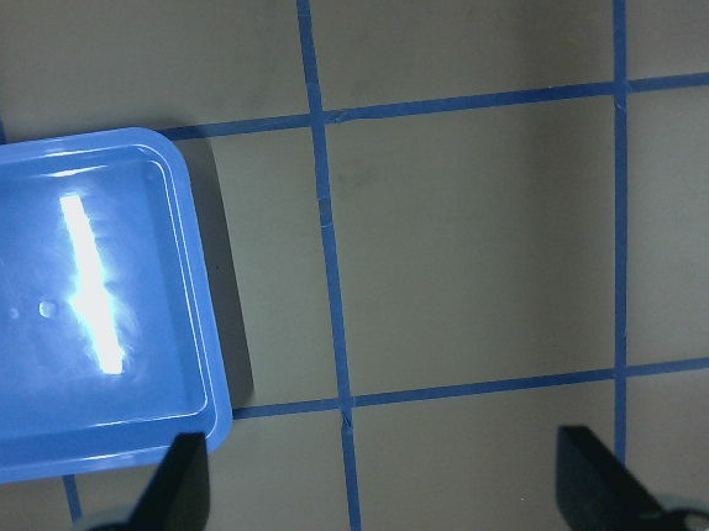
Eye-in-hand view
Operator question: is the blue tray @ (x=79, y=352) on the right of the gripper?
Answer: no
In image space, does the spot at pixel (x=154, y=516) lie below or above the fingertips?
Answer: below
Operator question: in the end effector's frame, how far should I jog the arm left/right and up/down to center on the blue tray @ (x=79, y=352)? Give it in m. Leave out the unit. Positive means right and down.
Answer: [-0.225, 0.074]
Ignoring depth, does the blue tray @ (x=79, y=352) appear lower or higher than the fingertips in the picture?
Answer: higher
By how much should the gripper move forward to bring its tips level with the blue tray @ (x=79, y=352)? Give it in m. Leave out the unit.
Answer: 0.307
